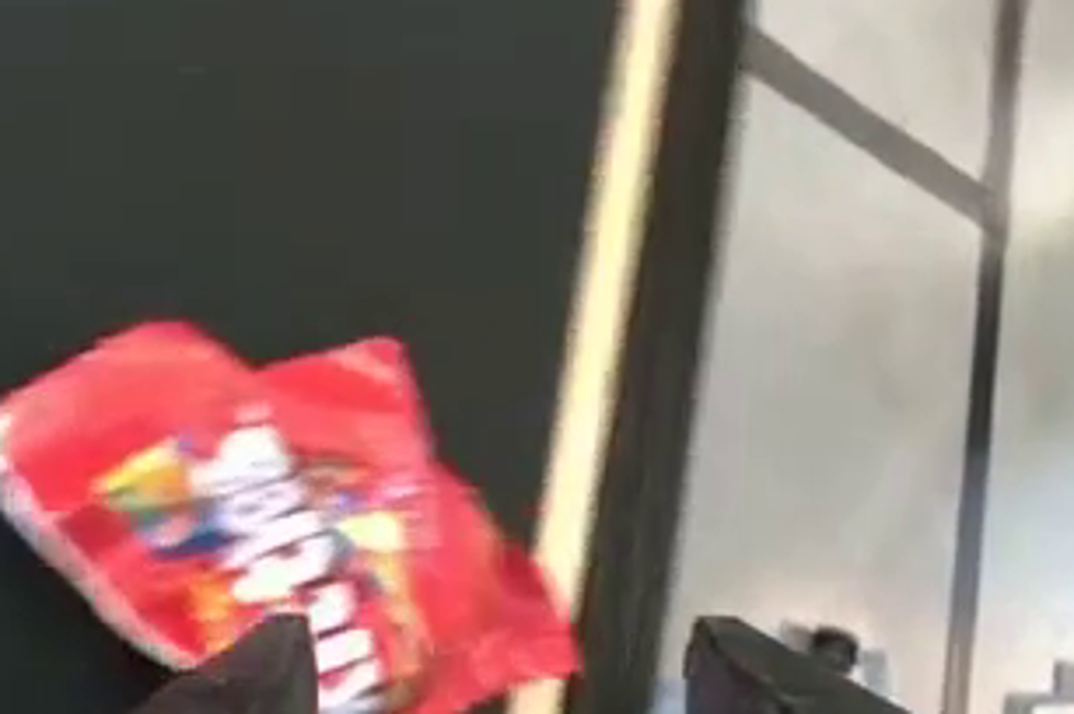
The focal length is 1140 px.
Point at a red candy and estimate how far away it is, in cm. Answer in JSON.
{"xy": [229, 491], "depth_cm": 13.4}
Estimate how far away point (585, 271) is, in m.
0.196
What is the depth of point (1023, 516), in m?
1.850
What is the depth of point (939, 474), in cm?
172.0
